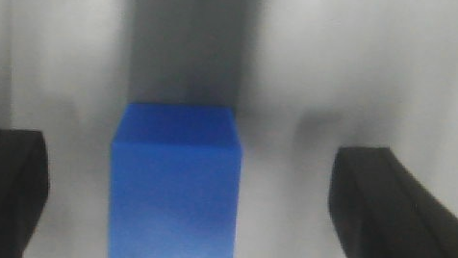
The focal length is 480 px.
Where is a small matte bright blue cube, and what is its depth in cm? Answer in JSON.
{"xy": [176, 153], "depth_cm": 13.2}
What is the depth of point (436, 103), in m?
0.161
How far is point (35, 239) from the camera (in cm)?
17.0
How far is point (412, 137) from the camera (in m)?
0.165
